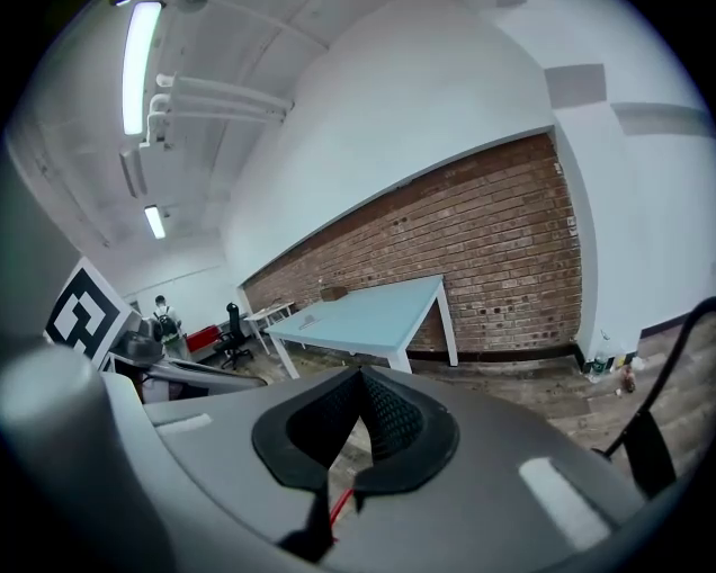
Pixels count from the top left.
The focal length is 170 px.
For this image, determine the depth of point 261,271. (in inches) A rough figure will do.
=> approx. 111 inches
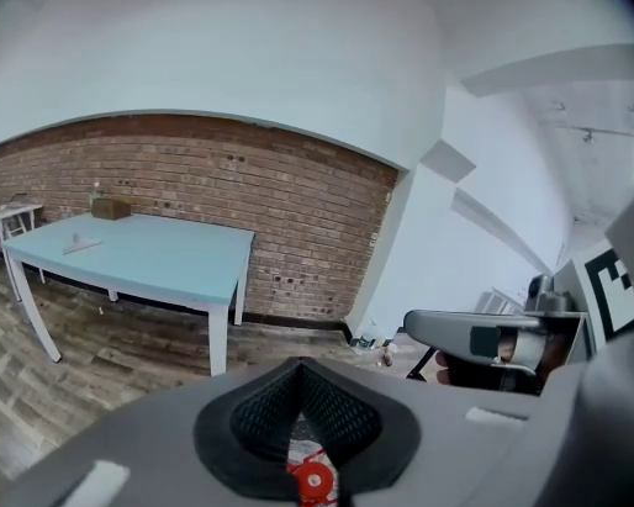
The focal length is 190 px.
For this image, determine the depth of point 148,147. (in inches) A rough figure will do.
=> approx. 32 inches
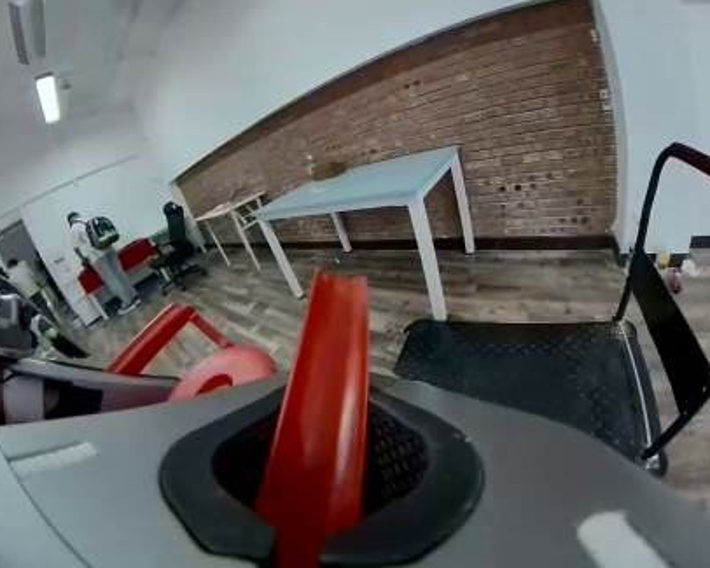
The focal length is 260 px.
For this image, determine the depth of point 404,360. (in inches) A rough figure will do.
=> approx. 40 inches
